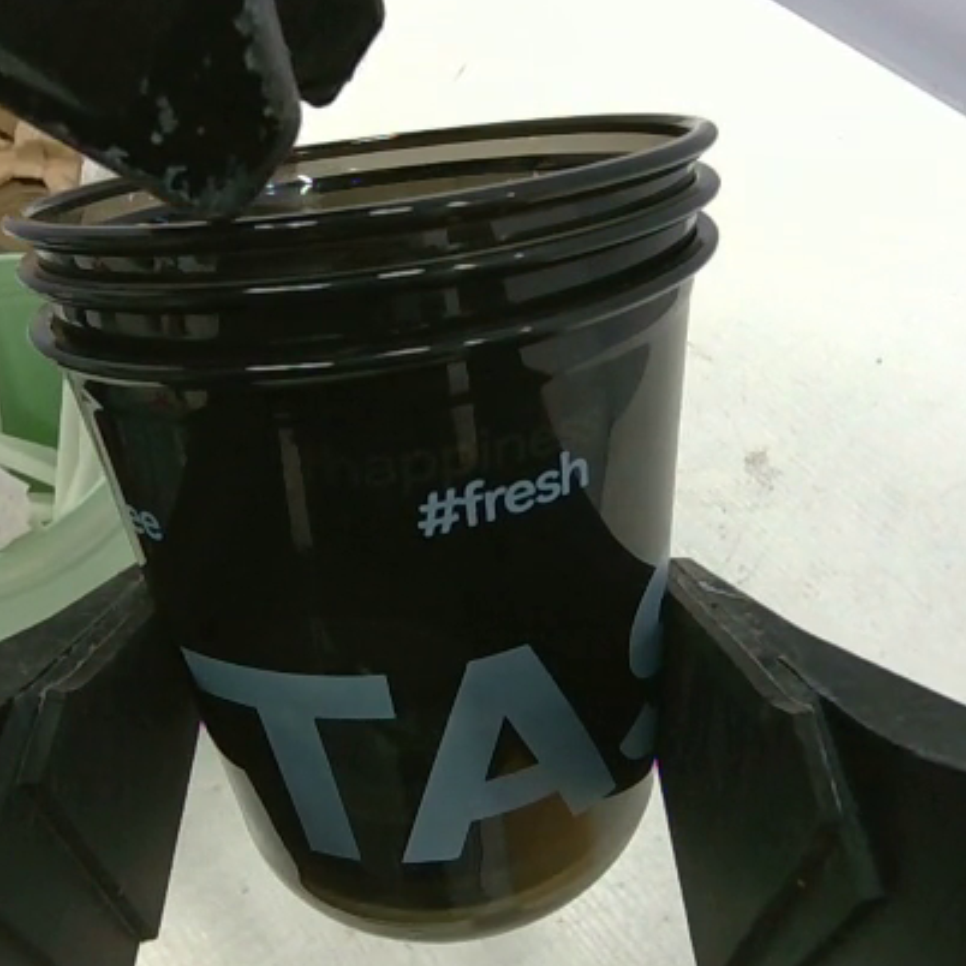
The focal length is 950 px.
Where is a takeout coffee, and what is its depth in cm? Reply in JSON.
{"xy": [390, 476], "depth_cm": 9.5}
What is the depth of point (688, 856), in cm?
13.0
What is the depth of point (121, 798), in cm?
11.0
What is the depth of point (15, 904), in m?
0.084
